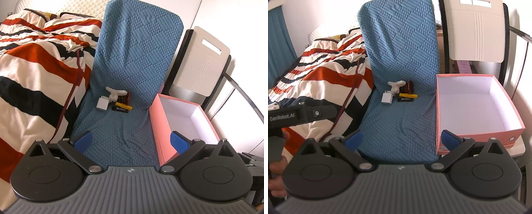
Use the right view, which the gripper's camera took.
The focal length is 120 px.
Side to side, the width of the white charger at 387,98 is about 0.05 metres.
